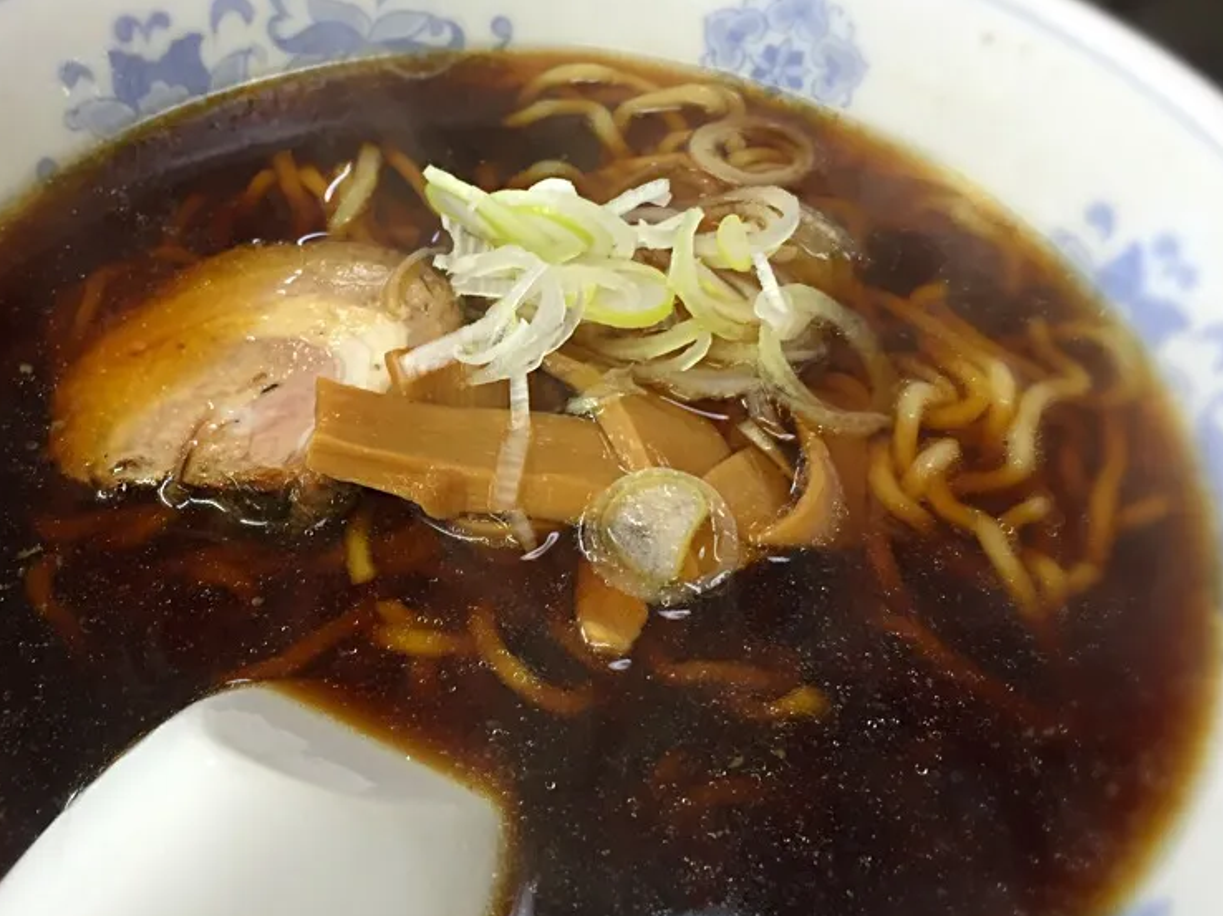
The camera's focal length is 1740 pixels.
Q: Say the depth of the chashu pork slice. (Unit: cm) Digits only.
A: 22.6
Q: Say the depth of the surface at <1044, 247>. (Unit: cm) Digits only.
A: 23.2
Q: Say the depth of the surface at <590, 704>. (Unit: cm) Digits only.
A: 20.3
